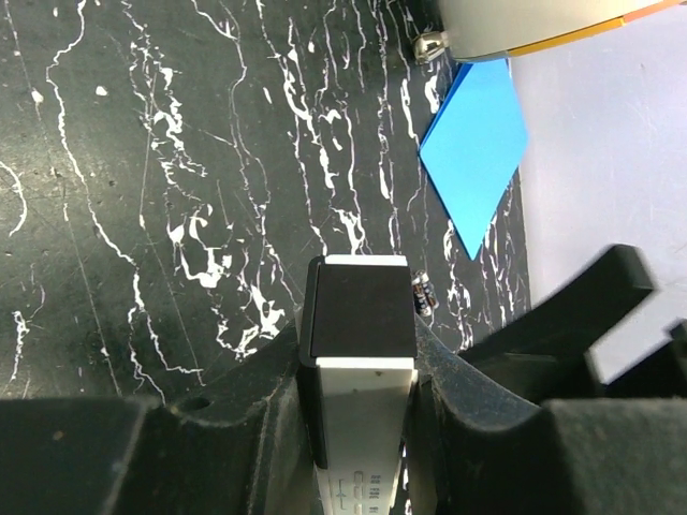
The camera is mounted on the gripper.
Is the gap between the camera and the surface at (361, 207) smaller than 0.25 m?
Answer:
No
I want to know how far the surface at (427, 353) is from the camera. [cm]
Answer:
10.2 cm
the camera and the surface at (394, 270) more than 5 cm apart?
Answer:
Yes
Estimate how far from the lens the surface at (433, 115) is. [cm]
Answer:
45.8 cm
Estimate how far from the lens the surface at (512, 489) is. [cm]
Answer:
4.2 cm
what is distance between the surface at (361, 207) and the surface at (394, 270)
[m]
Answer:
0.265 m
